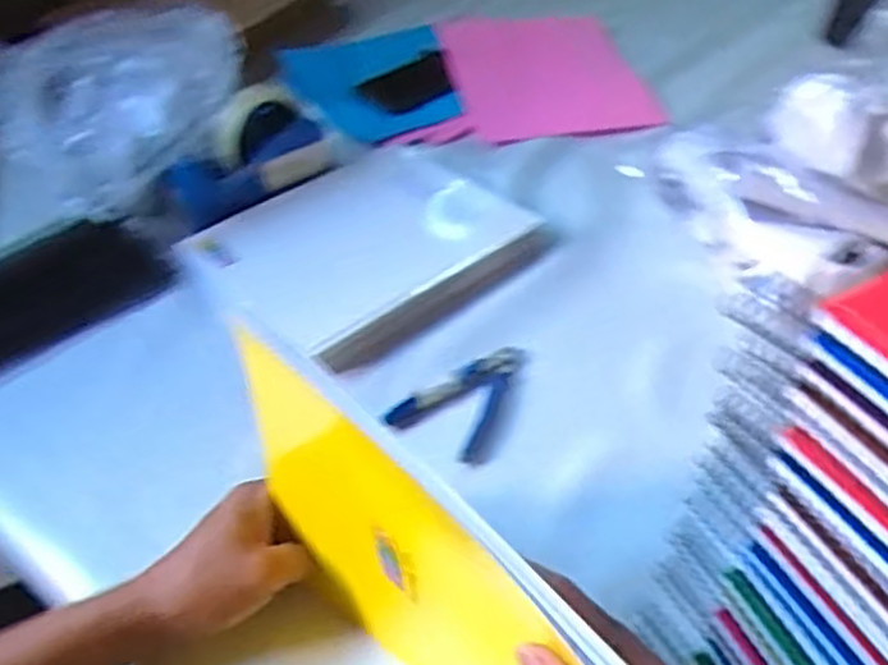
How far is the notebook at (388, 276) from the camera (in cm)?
72.0
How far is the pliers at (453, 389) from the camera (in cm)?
60.5
